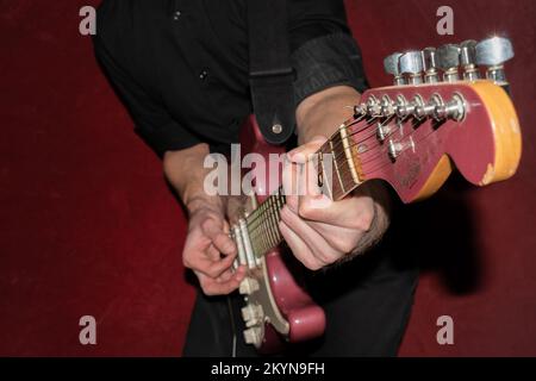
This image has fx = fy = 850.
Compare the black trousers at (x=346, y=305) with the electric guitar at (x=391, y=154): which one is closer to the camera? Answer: the electric guitar
